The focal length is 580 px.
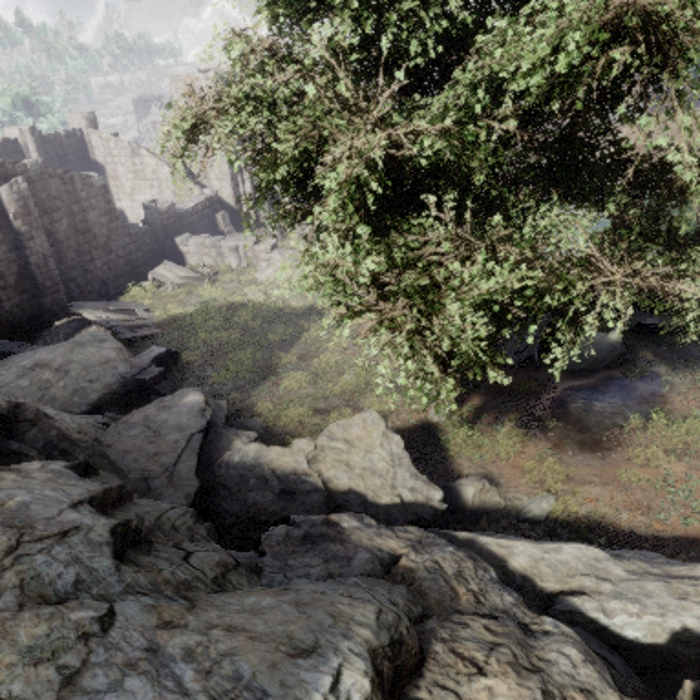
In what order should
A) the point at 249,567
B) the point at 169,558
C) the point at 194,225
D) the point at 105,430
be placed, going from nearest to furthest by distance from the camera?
1. the point at 169,558
2. the point at 249,567
3. the point at 105,430
4. the point at 194,225

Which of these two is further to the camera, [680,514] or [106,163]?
[106,163]

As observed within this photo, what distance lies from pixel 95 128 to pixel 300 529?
41.2 metres

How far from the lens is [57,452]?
11096mm

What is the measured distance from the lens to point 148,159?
40317 mm

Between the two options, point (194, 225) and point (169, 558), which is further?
point (194, 225)

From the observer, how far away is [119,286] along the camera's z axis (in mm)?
33140

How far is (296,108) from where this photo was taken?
11.3 metres

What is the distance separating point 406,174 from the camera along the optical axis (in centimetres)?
965

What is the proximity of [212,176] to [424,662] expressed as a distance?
1713 inches

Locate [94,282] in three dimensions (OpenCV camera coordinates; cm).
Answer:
(-1349, -337, 3148)

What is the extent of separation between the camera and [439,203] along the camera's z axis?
12278 millimetres

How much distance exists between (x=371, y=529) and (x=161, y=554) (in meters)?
3.17

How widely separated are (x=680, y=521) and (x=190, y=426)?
38.3 feet

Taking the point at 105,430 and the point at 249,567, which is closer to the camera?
the point at 249,567

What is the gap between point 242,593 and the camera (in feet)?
17.8

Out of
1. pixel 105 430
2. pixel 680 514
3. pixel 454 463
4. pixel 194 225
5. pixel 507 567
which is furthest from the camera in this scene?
pixel 194 225

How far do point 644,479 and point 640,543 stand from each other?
2.21 meters

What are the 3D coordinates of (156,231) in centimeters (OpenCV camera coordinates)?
(-1128, -667, 3519)

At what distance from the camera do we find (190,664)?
13.9 feet

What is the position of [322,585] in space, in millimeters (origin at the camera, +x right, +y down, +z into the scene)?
(-304, 2625, 6181)

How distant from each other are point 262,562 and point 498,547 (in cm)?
359

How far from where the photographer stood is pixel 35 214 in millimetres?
27654
